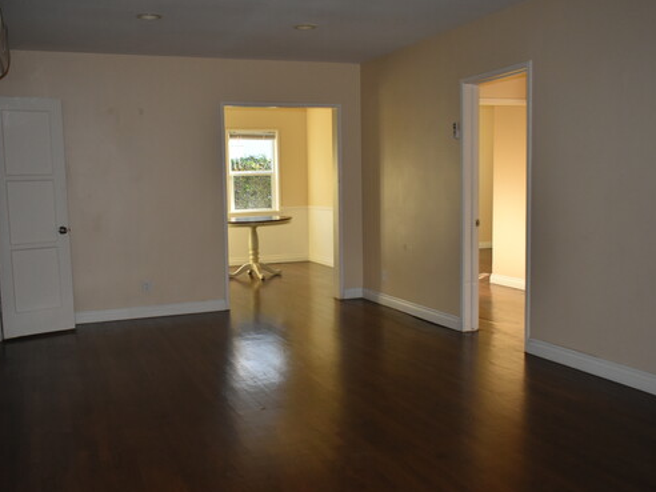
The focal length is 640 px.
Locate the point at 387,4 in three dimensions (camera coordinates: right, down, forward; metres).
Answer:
(0.42, -1.74, 4.68)

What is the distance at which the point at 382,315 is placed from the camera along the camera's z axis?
6.43 metres

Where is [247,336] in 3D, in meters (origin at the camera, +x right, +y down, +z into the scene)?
(-0.71, 0.79, 5.57)

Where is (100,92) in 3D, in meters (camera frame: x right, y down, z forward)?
(-2.19, -1.48, 6.10)

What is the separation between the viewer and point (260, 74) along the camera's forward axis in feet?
22.1

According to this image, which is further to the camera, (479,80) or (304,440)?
(479,80)

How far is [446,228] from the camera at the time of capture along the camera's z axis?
5802mm

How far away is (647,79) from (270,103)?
12.6ft

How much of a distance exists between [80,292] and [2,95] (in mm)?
1960

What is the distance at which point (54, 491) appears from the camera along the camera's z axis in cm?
277

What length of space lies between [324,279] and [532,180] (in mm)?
4318

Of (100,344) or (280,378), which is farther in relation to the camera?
(100,344)

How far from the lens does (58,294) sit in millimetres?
5806

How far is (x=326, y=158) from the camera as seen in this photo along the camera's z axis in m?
9.92

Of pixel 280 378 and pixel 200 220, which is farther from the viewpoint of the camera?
pixel 200 220

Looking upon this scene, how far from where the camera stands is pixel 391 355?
16.2 feet

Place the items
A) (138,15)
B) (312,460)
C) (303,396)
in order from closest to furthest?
(312,460)
(303,396)
(138,15)

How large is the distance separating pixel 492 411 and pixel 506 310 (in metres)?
2.96

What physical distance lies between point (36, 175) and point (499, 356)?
166 inches

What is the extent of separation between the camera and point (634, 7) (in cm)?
396

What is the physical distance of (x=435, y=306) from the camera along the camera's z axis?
6.03 metres

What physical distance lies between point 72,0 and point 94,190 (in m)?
2.22

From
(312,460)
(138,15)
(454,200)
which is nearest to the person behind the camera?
(312,460)
